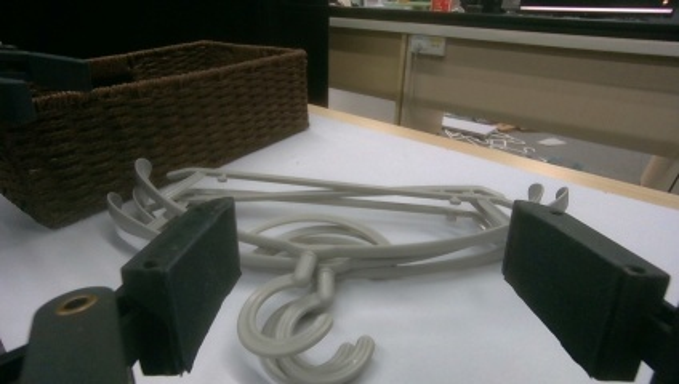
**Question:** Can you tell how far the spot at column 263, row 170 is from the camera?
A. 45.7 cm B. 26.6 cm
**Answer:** A

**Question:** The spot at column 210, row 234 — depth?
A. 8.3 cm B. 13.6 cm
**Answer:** A

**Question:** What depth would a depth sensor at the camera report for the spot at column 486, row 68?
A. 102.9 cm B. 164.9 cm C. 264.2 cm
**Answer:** B

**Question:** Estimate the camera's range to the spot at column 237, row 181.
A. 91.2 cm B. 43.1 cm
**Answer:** B

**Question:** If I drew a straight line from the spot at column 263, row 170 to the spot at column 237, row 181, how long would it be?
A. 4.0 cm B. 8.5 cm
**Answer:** A

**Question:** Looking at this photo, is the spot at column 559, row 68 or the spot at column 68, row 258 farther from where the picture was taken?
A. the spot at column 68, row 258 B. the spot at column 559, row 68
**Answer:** B

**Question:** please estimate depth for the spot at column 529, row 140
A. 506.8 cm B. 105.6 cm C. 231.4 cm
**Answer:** C

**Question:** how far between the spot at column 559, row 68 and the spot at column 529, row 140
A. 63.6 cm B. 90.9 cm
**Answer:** B

